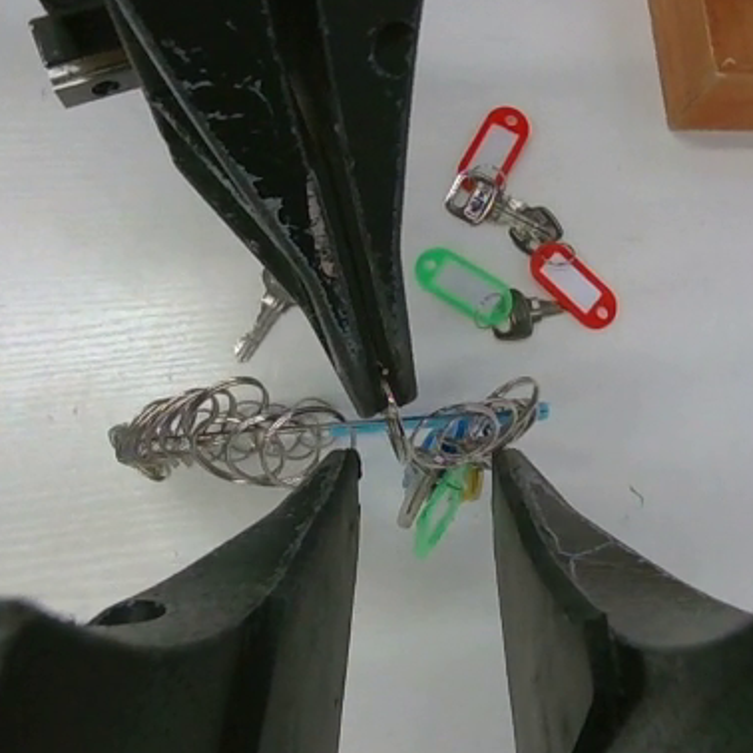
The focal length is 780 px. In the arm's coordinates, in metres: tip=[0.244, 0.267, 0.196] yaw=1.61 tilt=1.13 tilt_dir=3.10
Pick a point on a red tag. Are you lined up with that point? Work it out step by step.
Red tag: pixel (562, 273)
Spot straight below the gripper: (353, 515)
Gap right in the picture ≈ 0.093 m
Gap up in the picture ≈ 0.111 m
Picture right, in the arm's axes = (cos(yaw), sin(yaw)) = (cos(1.61), sin(1.61)) = (-0.039, 0.999)
Picture up, in the arm's axes = (-sin(yaw), cos(yaw)) = (-0.999, -0.039)
Move = gap right * picture right + gap up * picture up = 0.093 * (-0.039, 0.999) + 0.111 * (-0.999, -0.039) = (-0.115, 0.089) m
Target = tip + move = (0.244, 0.267) + (-0.115, 0.089) = (0.129, 0.356) m
Length of the move = sqrt((-0.115)^2 + 0.089^2) = 0.145 m
Lined up (within 0.02 m)? 0.145 >= 0.02, so no
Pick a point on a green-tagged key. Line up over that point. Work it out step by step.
Green-tagged key: pixel (447, 273)
Spot straight below the gripper: (353, 515)
Gap right in the picture ≈ 0.039 m
Gap up in the picture ≈ 0.109 m
Picture right, in the arm's axes = (cos(yaw), sin(yaw)) = (cos(1.61), sin(1.61)) = (-0.039, 0.999)
Picture up, in the arm's axes = (-sin(yaw), cos(yaw)) = (-0.999, -0.039)
Move = gap right * picture right + gap up * picture up = 0.039 * (-0.039, 0.999) + 0.109 * (-0.999, -0.039) = (-0.110, 0.035) m
Target = tip + move = (0.244, 0.267) + (-0.110, 0.035) = (0.134, 0.302) m
Length of the move = sqrt((-0.110)^2 + 0.035^2) = 0.115 m
Lined up to begin with (within 0.02 m)? 0.115 >= 0.02, so no
